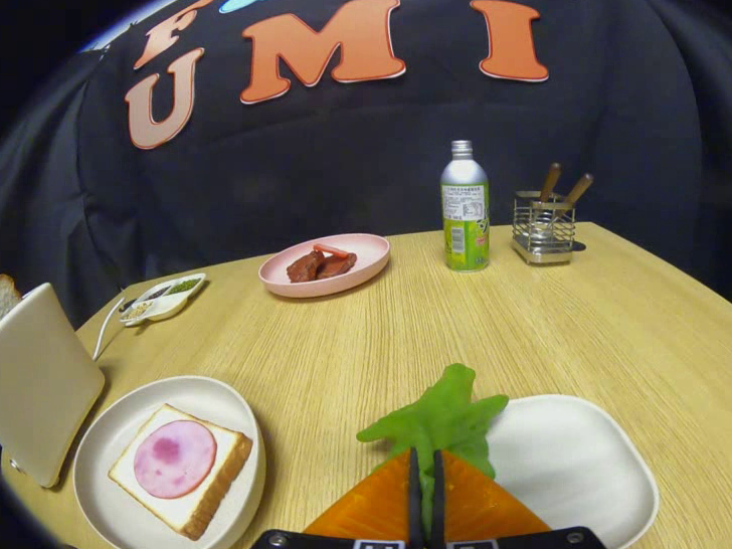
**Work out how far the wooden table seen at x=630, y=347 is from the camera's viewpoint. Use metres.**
Its depth is about 0.213 metres.

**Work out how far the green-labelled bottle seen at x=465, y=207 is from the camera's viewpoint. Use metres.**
Its depth is about 0.403 metres.

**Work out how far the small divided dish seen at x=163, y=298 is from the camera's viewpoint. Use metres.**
Its depth is about 0.523 metres.

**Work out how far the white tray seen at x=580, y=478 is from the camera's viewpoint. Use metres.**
Its depth is about 0.114 metres.

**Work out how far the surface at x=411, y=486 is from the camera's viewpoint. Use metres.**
Its depth is about 0.094 metres.

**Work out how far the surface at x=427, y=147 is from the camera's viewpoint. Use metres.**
Its depth is about 0.655 metres.

